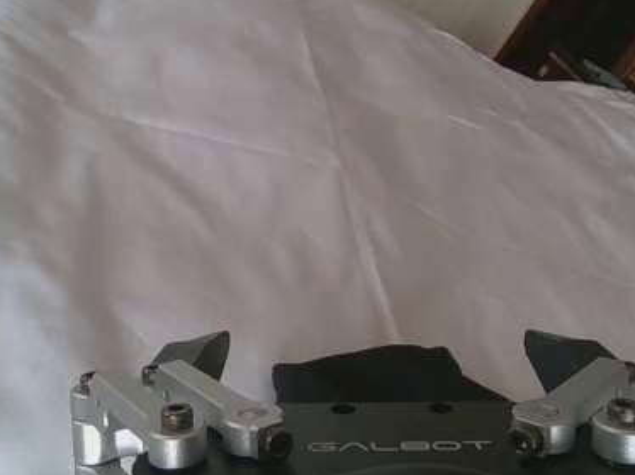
camera range to the black cloth at 365,375 = 0.343 m
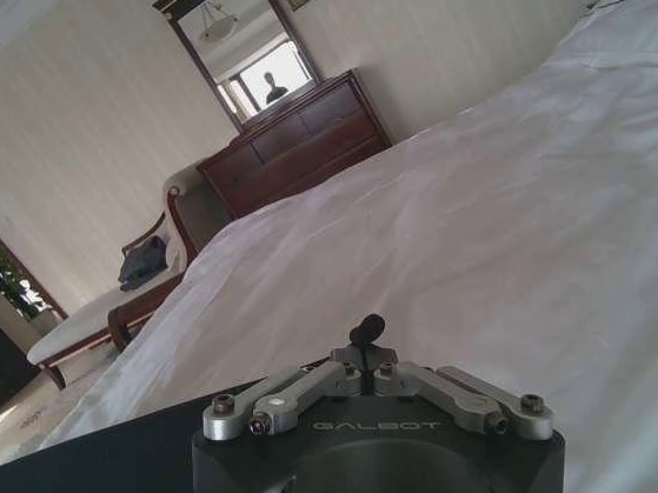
camera range to the point at 506,1 = 2.883 m
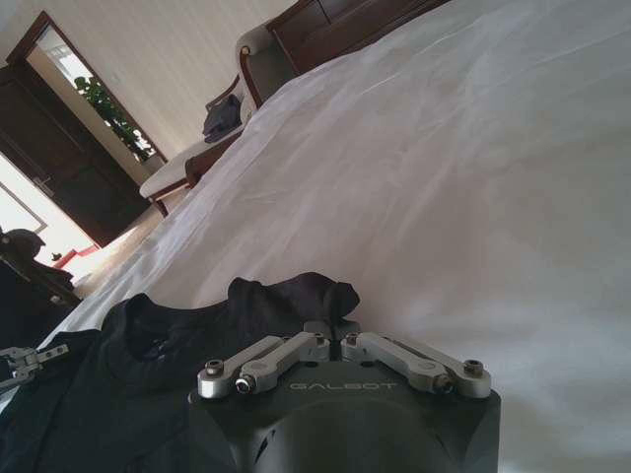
camera range to the T-shirt at 148,374 = 0.298 m
